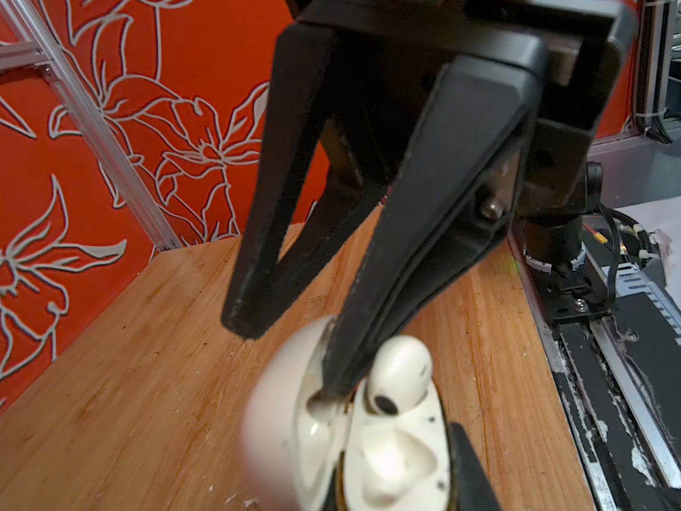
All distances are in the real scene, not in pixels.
pixel (180, 509) to pixel (314, 71) dist - 39.2 centimeters
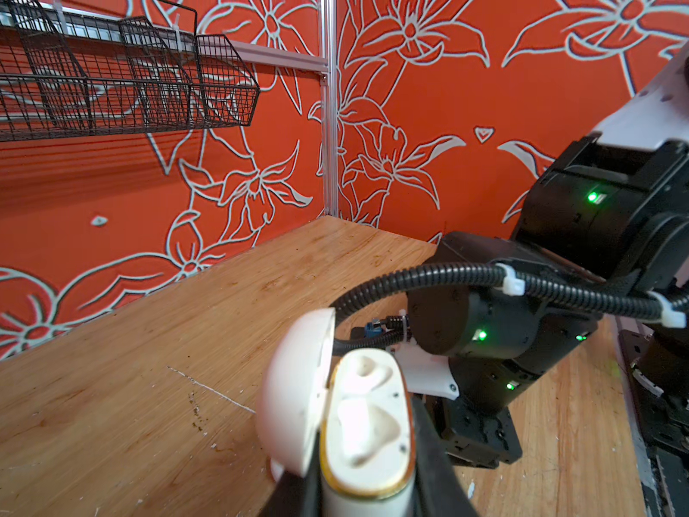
pixel (629, 269) to pixel (644, 21) dist - 59.4 centimeters
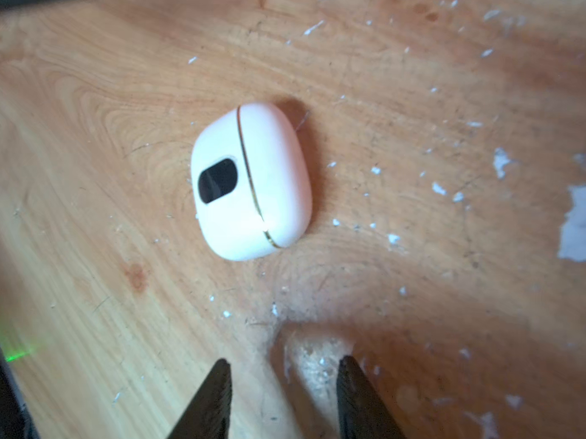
pixel (583, 180) to pixel (51, 354) dist - 25.8 centimeters
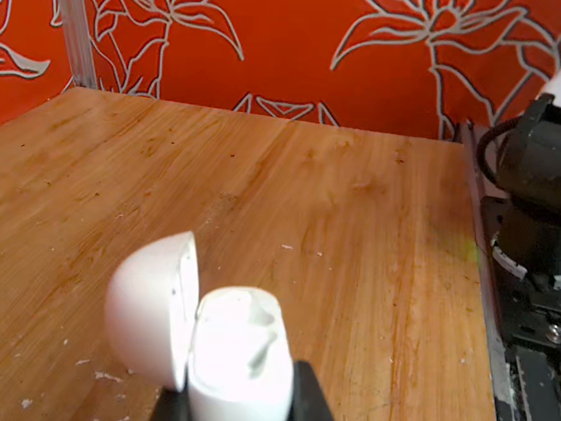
pixel (554, 56) to pixel (543, 281) dist - 37.1 centimeters
